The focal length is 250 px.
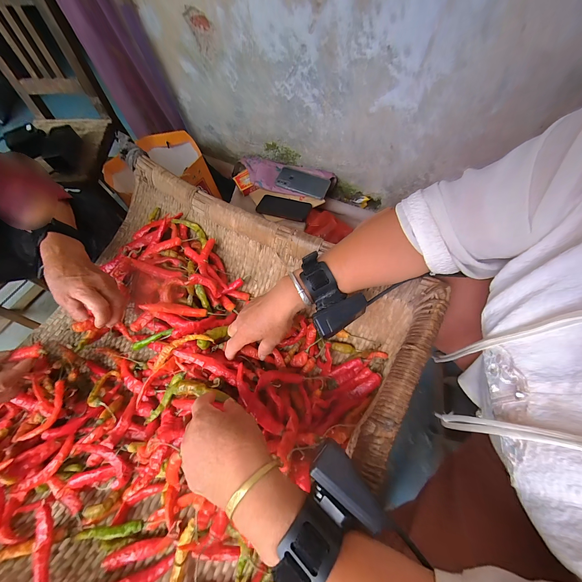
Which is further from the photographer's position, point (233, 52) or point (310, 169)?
point (310, 169)

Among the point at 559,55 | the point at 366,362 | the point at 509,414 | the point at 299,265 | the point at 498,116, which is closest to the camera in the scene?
the point at 509,414

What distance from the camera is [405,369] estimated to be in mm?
288

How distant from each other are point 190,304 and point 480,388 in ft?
1.47

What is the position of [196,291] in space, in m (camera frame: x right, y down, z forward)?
(-0.159, 0.001, 0.424)

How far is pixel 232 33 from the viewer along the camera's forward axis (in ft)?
1.90

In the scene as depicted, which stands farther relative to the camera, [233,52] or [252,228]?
[233,52]

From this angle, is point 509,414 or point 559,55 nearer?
point 509,414

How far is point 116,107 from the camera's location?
0.78 m

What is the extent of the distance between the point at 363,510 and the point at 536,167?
0.30m

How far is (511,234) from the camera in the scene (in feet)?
0.74

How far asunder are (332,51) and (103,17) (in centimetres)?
52.1

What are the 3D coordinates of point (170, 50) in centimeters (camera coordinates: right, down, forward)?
(-30.8, -61.5, 64.6)

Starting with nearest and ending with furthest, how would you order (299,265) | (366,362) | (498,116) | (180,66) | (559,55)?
(366,362)
(299,265)
(559,55)
(498,116)
(180,66)

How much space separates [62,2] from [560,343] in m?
1.04

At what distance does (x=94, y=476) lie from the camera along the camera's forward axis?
33.0 cm

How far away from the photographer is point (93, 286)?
1.171 ft

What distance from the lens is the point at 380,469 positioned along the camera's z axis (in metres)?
0.25

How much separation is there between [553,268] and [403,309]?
0.557 ft

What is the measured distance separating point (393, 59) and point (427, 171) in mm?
300

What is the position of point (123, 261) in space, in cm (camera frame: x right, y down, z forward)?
(-31.4, -5.5, 47.2)

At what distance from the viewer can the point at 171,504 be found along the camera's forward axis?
31.1 cm

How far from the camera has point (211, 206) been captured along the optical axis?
1.482ft
